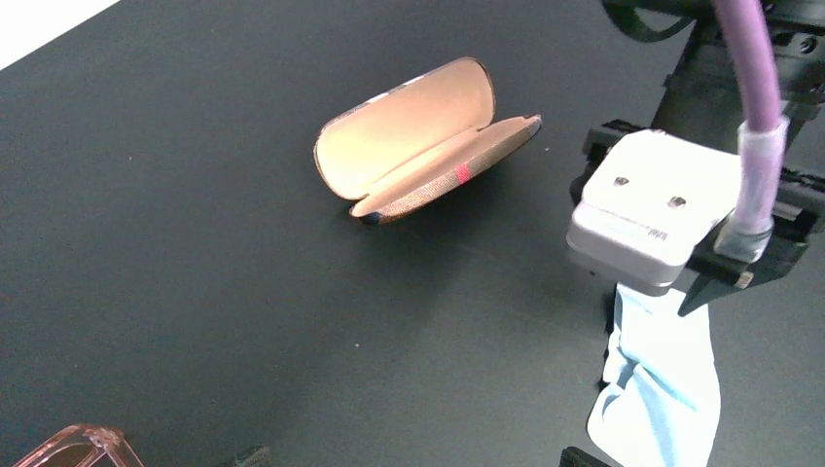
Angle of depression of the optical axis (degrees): 61
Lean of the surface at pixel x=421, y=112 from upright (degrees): 35
